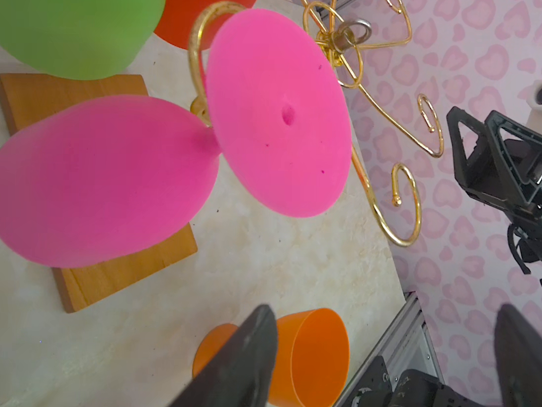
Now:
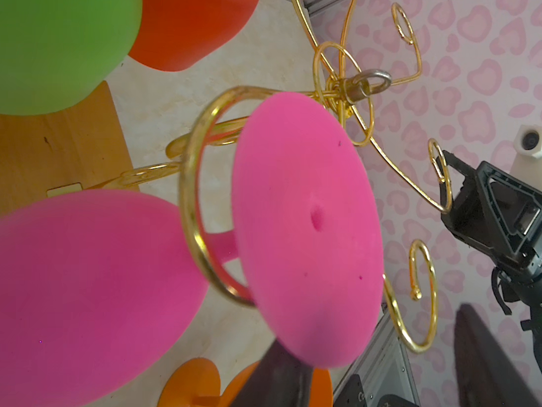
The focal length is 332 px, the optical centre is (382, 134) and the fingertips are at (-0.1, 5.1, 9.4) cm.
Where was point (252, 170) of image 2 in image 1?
[228, 64]
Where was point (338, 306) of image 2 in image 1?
[304, 185]
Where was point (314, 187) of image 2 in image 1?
[287, 90]
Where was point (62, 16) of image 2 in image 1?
out of view
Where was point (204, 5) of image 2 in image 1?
out of view
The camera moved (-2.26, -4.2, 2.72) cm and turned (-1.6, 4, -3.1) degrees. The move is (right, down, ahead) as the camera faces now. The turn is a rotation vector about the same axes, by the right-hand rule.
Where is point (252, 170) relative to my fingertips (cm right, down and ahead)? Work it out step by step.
Same point in image 1: (228, 64)
Lens distortion: small
With the camera's turn undone = (228, 64) rotated by (1.6, -4, 3.1) degrees = (202, 42)
Parallax in y = 42 - 170 = -128 px
Pixels from centre = 42 - 134 = -92 px
Depth = (focal length * move down - pixels from centre * move ahead) / parallax = (332 * (-4.2) - (-92) * 2.72) / (-128) = (-1394.4 - (-250.24)) / (-128) = -1144.16 / (-128) = 8.9 cm
Right of the camera = (x - centre x) * depth / focal length = (252 - 382) * 8.9 / 332 = -3.5 cm
Down from the camera = (y - centre y) * depth / focal length = (170 - 134) * 8.9 / 332 = 1.0 cm
From the fingertips = (right, down, depth) - fingertips = (-3.5, 1.0, 8.9) - (-0.1, 5.1, 9.4) = (-3.4, -4.1, -0.5) cm
Is that point where the fingertips would close? no
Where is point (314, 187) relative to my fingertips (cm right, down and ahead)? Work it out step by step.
Same point in image 1: (287, 90)
Lens distortion: small
With the camera's turn undone = (287, 90) rotated by (1.6, -4, 3.1) degrees = (264, 74)
Parallax in y = 74 - 187 = -113 px
Pixels from centre = 74 - 134 = -60 px
Depth = (focal length * move down - pixels from centre * move ahead) / parallax = (332 * (-4.2) - (-60) * 2.72) / (-113) = (-1394.4 - (-163.2)) / (-113) = -1231.2 / (-113) = 10.9 cm
Right of the camera = (x - centre x) * depth / focal length = (314 - 382) * 10.9 / 332 = -2.2 cm
Down from the camera = (y - centre y) * depth / focal length = (187 - 134) * 10.9 / 332 = 1.7 cm
From the fingertips = (right, down, depth) - fingertips = (-2.2, 1.7, 10.9) - (-0.1, 5.1, 9.4) = (-2.1, -3.4, 1.5) cm
Is that point where the fingertips would close? no
